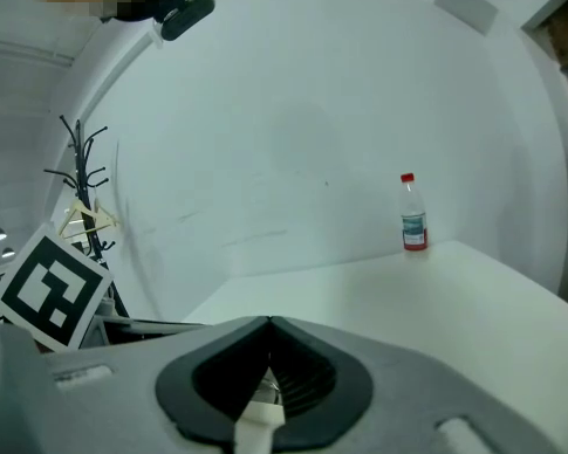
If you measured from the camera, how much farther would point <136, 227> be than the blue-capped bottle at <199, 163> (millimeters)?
Not in view

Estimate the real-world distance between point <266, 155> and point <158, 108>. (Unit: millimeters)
645

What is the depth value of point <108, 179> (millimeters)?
691

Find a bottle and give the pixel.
<413, 214>

